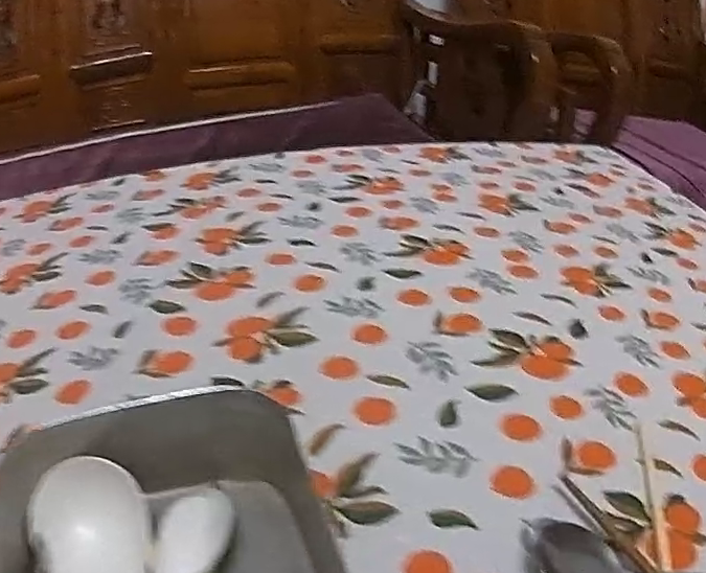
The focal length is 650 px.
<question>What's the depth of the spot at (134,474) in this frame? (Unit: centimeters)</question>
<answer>around 26.5 centimeters</answer>
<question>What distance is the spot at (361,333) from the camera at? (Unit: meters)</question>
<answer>around 0.394 meters</answer>
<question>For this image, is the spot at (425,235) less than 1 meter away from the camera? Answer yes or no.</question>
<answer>yes</answer>
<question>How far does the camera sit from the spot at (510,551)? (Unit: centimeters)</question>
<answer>around 25.4 centimeters</answer>
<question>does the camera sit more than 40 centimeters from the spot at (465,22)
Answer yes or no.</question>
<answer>yes</answer>
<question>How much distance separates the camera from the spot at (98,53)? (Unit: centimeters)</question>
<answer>around 115.1 centimeters</answer>
